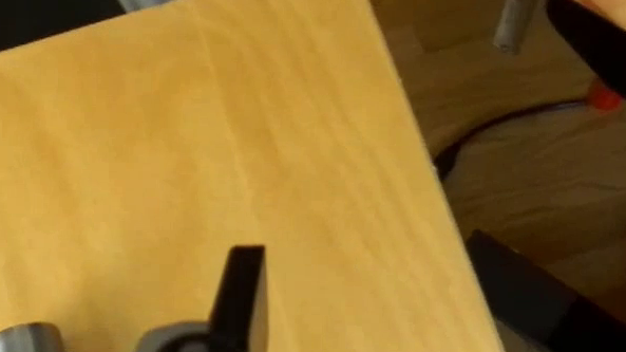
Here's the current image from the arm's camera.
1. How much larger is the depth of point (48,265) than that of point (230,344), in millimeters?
The gap is 141 millimeters.
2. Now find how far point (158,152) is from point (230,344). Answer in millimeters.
It's about 160 millimeters.
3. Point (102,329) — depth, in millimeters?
That's 251 millimeters.
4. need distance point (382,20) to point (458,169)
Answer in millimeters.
They're about 264 millimeters apart.
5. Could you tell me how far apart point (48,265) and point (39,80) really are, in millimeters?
It comes to 70 millimeters.
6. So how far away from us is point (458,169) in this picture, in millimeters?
1063 millimeters, roughly.
